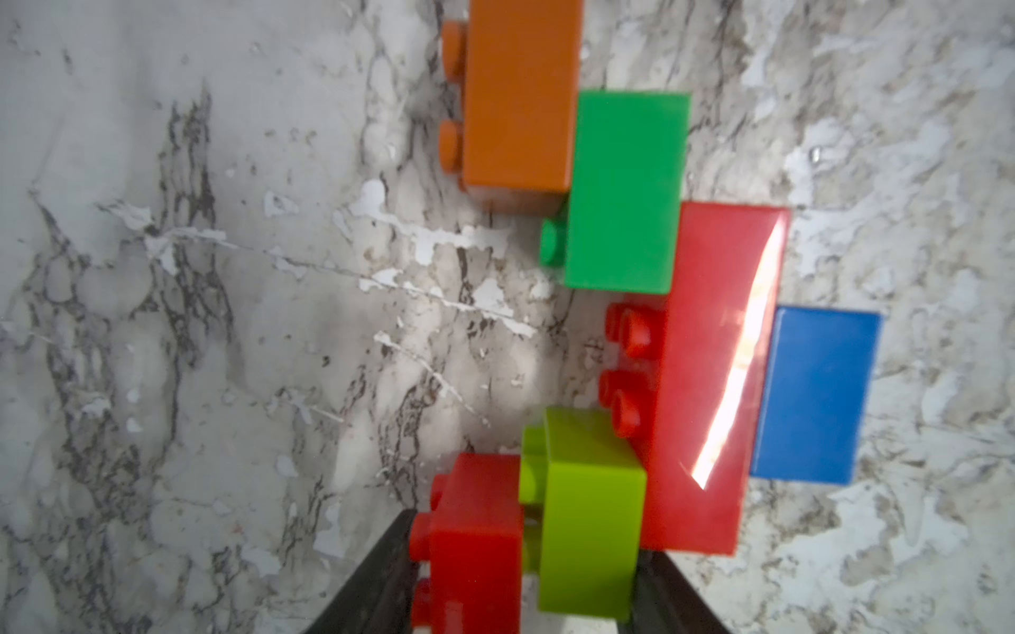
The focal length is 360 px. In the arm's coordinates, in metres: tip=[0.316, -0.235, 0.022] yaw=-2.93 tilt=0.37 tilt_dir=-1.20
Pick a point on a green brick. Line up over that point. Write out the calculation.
Green brick: at (583, 549)
Where the gripper would land: (512, 524)
Gap right in the image ≈ 0.015 m
Gap up in the image ≈ 0.012 m, after correcting for the viewing angle (in raw pixels, the point is below the landing spot)
Image right, in the arm's axes = (cos(yaw), sin(yaw)) = (cos(-2.93), sin(-2.93)) = (-0.978, -0.210)
Image up, in the arm's axes = (-sin(yaw), cos(yaw)) = (0.210, -0.978)
Move = gap right * image right + gap up * image up = 0.015 * (-0.978, -0.210) + 0.012 * (0.210, -0.978) = (-0.012, -0.015) m
New position = tip + move = (0.316, -0.235) + (-0.012, -0.015) = (0.304, -0.250) m
Length of the move = sqrt((-0.012)^2 + (-0.015)^2) = 0.019 m
Lined up before the move (within 0.02 m)? 0.019 < 0.02, so yes
